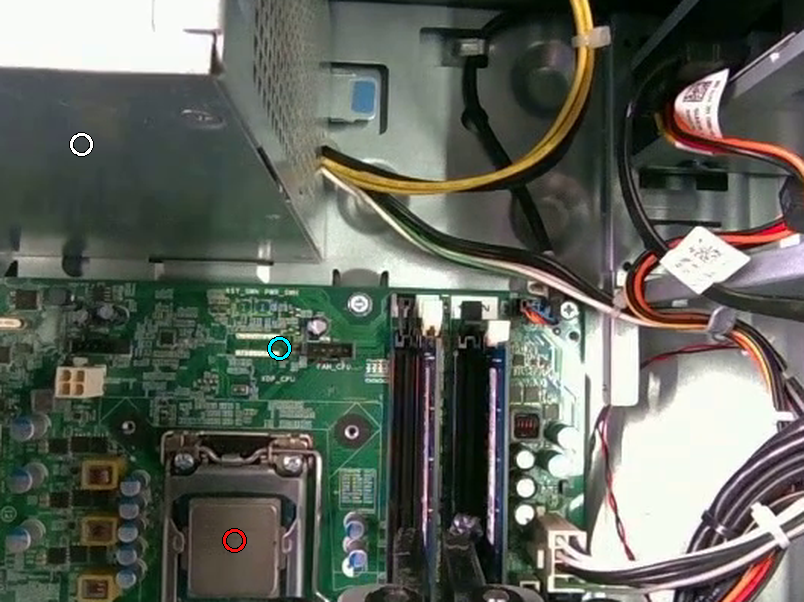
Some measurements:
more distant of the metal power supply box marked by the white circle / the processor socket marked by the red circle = processor socket
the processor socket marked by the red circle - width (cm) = 3
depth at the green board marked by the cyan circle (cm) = 21
